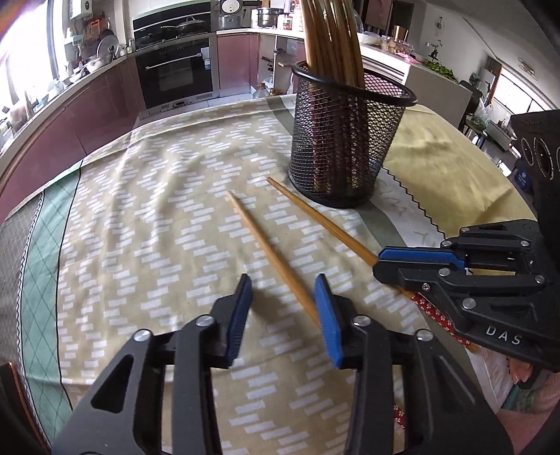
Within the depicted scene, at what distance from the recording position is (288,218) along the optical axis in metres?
0.159

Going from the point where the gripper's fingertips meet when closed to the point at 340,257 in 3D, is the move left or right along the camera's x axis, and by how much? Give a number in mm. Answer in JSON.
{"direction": "right", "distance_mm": 40}

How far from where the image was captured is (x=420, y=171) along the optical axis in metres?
0.212

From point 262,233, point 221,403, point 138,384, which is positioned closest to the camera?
point 138,384

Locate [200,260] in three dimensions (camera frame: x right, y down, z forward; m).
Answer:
(-0.055, 0.023, 0.135)

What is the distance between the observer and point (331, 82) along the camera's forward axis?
9.5 cm

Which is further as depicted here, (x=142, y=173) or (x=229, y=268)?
(x=142, y=173)

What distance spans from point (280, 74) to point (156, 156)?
1.627 metres

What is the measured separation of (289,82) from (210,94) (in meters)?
1.037

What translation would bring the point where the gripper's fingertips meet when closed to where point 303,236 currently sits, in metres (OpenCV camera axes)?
(0.015, -0.027, 0.020)

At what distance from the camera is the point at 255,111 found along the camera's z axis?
25.4cm

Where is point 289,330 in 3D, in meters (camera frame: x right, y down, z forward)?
(0.004, 0.060, 0.113)

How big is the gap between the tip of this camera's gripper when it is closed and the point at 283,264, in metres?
0.012

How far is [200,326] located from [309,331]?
6.7cm

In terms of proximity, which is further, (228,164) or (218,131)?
(218,131)

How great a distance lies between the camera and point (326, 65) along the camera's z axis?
0.132m

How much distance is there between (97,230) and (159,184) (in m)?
0.074

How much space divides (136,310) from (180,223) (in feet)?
0.238

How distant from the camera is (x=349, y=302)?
93 mm

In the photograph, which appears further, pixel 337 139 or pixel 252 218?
pixel 252 218

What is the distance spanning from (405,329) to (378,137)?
4.96 inches

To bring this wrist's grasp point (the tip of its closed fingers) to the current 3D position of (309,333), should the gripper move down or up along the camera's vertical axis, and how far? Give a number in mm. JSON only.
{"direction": "down", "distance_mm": 27}

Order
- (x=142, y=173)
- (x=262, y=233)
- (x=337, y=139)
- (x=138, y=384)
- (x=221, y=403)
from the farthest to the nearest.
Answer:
(x=142, y=173), (x=262, y=233), (x=337, y=139), (x=221, y=403), (x=138, y=384)

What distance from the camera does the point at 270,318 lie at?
0.117 metres

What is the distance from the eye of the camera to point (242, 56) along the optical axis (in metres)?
1.682

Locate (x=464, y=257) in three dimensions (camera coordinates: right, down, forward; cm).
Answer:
(11.3, 1.9, 9.8)

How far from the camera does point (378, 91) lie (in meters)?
0.141
